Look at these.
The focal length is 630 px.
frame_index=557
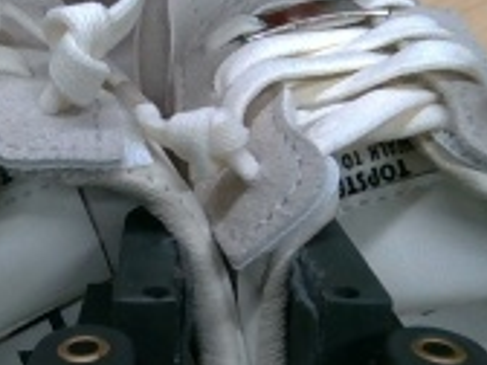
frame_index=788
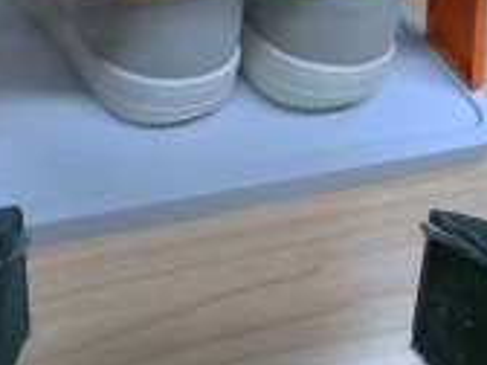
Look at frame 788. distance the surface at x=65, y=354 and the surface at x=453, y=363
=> 127 mm
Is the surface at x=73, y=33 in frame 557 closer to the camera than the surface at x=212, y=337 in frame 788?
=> yes
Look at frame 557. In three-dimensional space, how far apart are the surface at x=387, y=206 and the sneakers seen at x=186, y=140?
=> 36 mm
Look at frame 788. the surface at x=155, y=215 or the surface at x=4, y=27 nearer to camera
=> the surface at x=155, y=215
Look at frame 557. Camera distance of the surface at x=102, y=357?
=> 67 mm
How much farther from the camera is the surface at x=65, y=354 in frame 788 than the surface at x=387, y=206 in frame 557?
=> 72 mm
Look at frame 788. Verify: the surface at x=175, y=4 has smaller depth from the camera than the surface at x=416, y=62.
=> yes
